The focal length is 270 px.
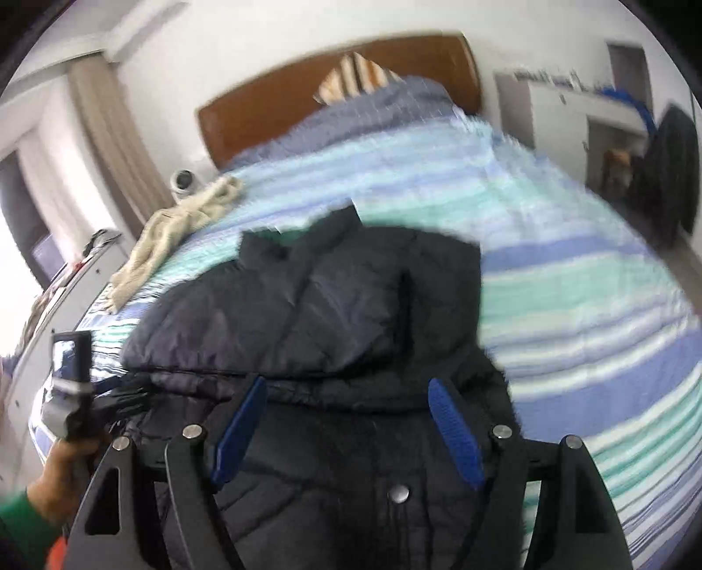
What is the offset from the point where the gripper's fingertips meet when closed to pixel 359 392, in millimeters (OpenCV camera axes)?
(8, 31, 63)

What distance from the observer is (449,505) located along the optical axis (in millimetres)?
116

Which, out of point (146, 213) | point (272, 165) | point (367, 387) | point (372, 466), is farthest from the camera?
point (146, 213)

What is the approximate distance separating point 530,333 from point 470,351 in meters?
0.081

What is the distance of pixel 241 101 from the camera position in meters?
1.242

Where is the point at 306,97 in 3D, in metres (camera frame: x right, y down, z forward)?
(-0.235, -1.170, 1.205)

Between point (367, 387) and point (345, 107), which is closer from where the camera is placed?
point (367, 387)

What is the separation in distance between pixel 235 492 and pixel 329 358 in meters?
0.130

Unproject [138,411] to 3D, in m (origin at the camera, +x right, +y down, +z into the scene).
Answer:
(-0.214, 0.113, 0.197)

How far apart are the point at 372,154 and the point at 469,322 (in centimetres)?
75.8

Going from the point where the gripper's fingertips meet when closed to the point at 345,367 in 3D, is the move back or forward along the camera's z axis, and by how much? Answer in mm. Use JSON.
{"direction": "forward", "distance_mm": 72}

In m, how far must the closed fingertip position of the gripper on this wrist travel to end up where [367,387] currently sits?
0.071

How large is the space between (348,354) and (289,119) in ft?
5.282

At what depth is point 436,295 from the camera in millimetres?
239

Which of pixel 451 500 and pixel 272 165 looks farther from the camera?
pixel 272 165

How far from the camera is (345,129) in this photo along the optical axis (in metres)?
1.068

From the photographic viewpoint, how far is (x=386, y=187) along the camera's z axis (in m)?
0.554

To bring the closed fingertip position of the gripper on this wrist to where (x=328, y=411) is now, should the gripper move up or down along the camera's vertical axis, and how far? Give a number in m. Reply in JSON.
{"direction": "down", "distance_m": 0.045}

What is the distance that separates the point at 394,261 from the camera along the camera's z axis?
292mm

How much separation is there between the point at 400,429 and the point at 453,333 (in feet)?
0.289

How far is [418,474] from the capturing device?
0.142 meters

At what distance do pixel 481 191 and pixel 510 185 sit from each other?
0.063m

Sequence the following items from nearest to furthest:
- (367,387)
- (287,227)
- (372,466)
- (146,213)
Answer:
1. (372,466)
2. (367,387)
3. (287,227)
4. (146,213)

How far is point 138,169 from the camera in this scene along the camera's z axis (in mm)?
1500

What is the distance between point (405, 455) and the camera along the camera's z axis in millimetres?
155

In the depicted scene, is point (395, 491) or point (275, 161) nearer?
point (395, 491)

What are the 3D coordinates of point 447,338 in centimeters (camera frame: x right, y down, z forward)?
(8.0, 3.0, 20.6)
